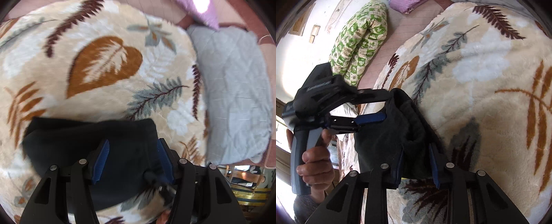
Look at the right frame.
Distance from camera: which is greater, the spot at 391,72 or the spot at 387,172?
spot at 391,72
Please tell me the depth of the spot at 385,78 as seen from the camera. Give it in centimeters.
39.1
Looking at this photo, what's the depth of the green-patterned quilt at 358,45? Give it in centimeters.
30.7
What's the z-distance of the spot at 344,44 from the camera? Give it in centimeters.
24.5
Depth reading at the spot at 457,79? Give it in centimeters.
13.0
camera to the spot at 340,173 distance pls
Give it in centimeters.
67.6
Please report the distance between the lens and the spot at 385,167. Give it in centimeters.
7.6
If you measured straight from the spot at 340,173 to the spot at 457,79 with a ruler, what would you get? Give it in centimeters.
108.3
